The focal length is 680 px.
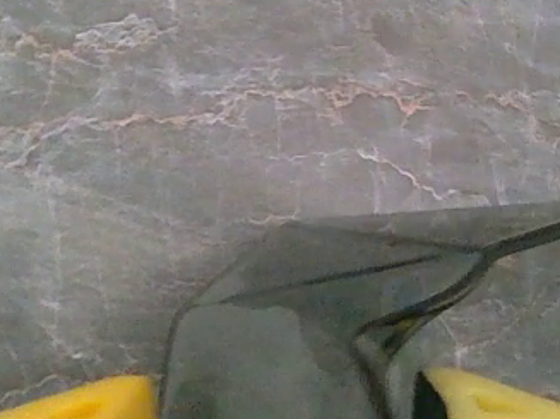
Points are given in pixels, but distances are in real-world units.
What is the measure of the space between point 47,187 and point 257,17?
0.239 feet

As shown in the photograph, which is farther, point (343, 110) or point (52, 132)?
point (343, 110)

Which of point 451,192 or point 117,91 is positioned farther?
point 451,192

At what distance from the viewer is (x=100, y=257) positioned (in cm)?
15.8

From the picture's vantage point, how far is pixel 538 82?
0.738ft

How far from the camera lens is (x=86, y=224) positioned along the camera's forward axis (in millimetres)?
158

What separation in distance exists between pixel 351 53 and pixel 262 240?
0.203 ft

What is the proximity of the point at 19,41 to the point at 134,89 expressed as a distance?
1.14 inches

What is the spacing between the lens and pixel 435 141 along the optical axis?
0.203 metres

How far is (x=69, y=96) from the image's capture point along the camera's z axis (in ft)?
0.522

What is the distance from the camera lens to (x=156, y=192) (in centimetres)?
16.6

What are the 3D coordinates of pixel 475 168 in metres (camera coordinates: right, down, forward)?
(0.060, -0.013, 0.209)

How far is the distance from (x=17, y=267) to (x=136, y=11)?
0.228 feet

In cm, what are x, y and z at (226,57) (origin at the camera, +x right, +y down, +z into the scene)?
(-1.4, -4.1, 17.7)

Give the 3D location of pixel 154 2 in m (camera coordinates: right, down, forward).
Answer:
(-0.032, -0.054, 0.171)

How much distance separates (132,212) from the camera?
0.163 m

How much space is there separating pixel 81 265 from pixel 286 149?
62 mm

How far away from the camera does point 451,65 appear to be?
0.210 meters

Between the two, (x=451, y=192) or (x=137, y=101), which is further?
(x=451, y=192)

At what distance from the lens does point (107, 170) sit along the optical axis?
0.528 ft

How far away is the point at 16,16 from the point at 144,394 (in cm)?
10.5
